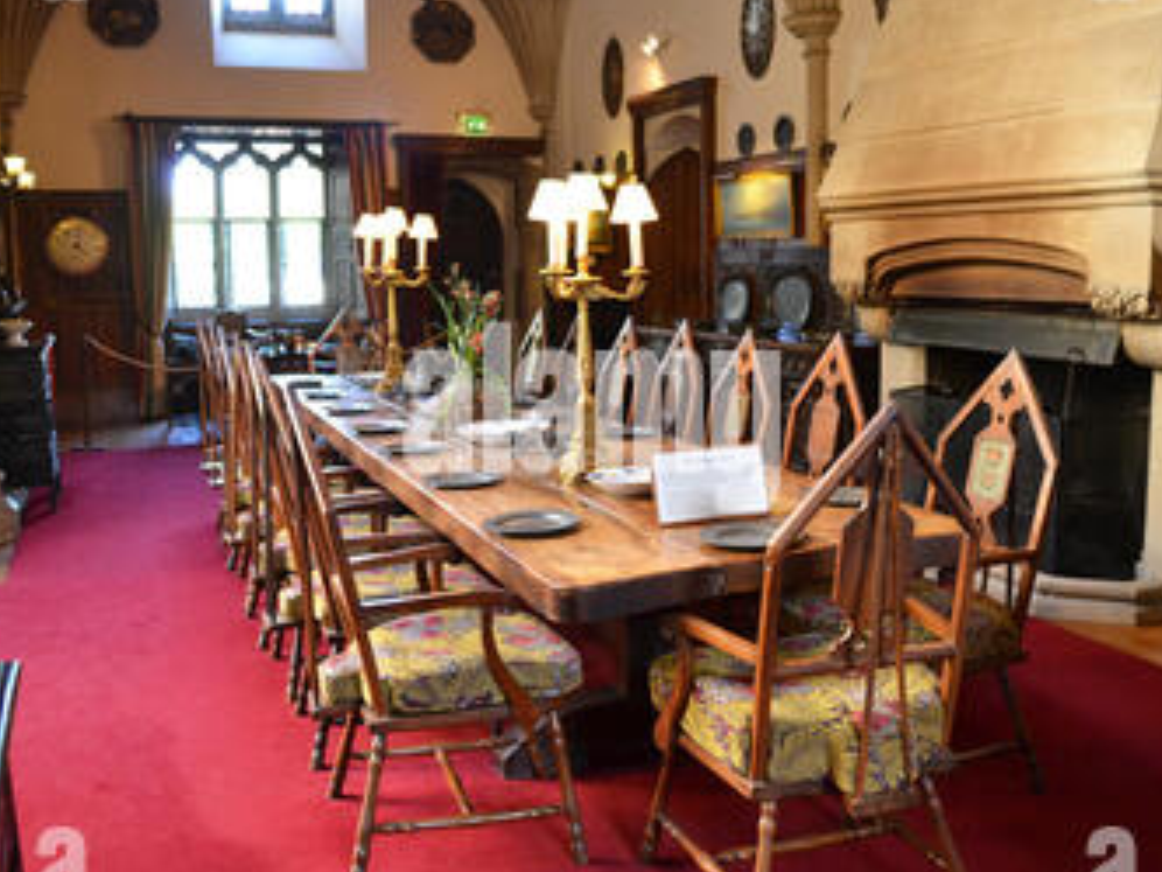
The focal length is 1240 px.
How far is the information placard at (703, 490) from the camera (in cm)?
326.0
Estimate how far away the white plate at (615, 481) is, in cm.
374.8
